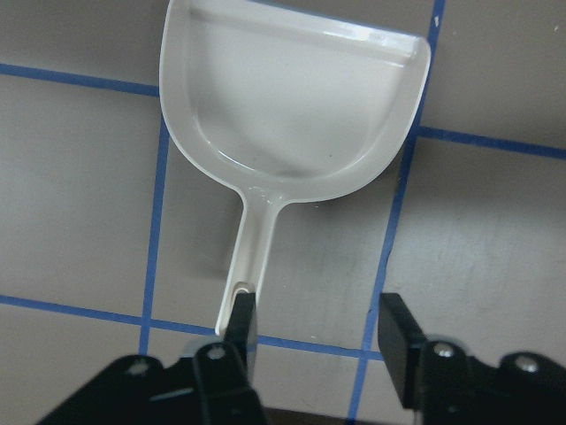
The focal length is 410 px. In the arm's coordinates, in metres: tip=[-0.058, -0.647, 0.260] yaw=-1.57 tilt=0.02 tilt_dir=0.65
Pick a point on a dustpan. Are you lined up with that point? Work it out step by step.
Dustpan: at (289, 105)
Spot straight below the gripper: (310, 201)
Error right in the image: about -0.020 m
Error up in the image: about 0.093 m
Image right, in the arm's axes = (cos(yaw), sin(yaw)) = (cos(-1.57), sin(-1.57)) = (0.001, -1.000)
Image up, in the arm's axes = (-sin(yaw), cos(yaw)) = (1.000, 0.001)
Move = error right * image right + error up * image up = -0.020 * (0.001, -1.000) + 0.093 * (1.000, 0.001) = (0.093, 0.020) m
New position = tip + move = (-0.058, -0.647) + (0.093, 0.020) = (0.035, -0.627) m
Length of the move = sqrt(0.093^2 + 0.020^2) = 0.095 m
Lined up (within 0.02 m)? 0.095 >= 0.02, so no
